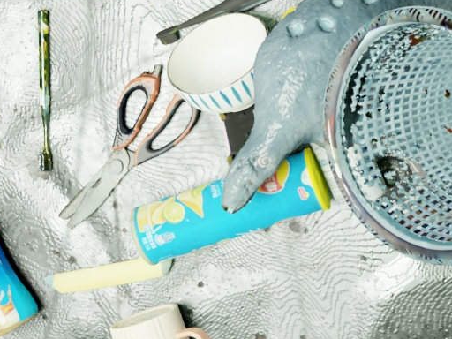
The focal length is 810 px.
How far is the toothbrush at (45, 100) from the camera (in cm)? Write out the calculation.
Edge pixels: (44, 9), (46, 172)
True size parallel to the image plane ~ 18.6 cm
Size in pixels = sqrt((46 - 44)**2 + (172 - 9)**2) = 163 px
Distance from the camera = focal length * true size / size in pixels = 810 * 18.6 / 163 = 92.4 cm
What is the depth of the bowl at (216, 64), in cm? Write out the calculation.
Edge pixels: (166, 65), (254, 64)
True size parallel to the image plane ~ 9.4 cm
Size in pixels = sqrt((254 - 166)**2 + (65 - 64)**2) = 88 px
Distance from the camera = focal length * true size / size in pixels = 810 * 9.4 / 88 = 86.5 cm
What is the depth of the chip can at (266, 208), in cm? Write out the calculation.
Edge pixels: (136, 241), (323, 175)
True size parallel to the image plane ~ 21.8 cm
Size in pixels = sqrt((323 - 136)**2 + (241 - 175)**2) = 198 px
Distance from the camera = focal length * true size / size in pixels = 810 * 21.8 / 198 = 89.2 cm
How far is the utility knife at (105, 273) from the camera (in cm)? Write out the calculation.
Edge pixels: (52, 286), (172, 263)
True size parallel to the image plane ~ 14.2 cm
Size in pixels = sqrt((172 - 52)**2 + (286 - 263)**2) = 122 px
Distance from the camera = focal length * true size / size in pixels = 810 * 14.2 / 122 = 94.3 cm
